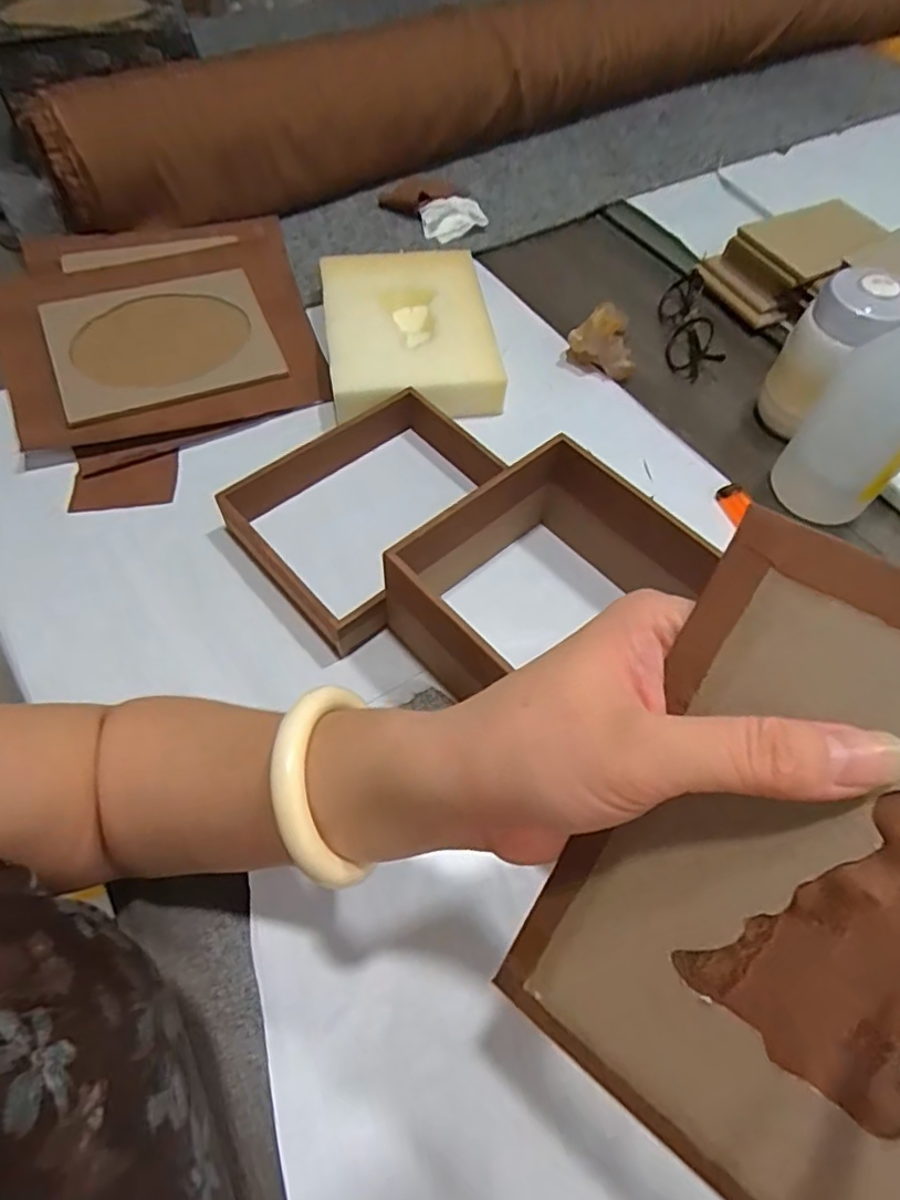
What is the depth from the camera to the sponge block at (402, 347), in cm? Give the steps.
Edge pixels: (326, 336), (495, 337)
Physical size across the view ≈ 16.2 cm
Apparent size = sqrt((495 - 326)^2 + (337 - 336)^2) = 169 px
Focal length ≈ 650 px
Distance = focal length * physical size / apparent size = 650 * 16.2 / 169 = 62.3 cm
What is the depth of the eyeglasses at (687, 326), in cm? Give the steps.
Edge pixels: (671, 283), (699, 376)
Physical size across the view ≈ 10.1 cm
Apparent size = sqrt((699 - 671)^2 + (376 - 283)^2) = 97 px
Distance = focal length * physical size / apparent size = 650 * 10.1 / 97 = 67.7 cm
